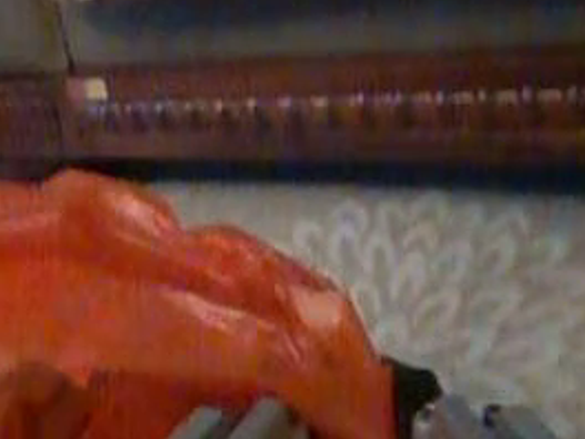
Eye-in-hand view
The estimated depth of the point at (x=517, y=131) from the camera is 67.6 centimeters.
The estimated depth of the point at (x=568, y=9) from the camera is 62.1 centimeters.
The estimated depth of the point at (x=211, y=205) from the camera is 90.5 centimeters.
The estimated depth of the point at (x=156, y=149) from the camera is 85.3 centimeters.
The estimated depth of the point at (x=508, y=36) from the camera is 65.5 centimeters.
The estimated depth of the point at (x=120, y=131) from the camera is 85.8 centimeters.
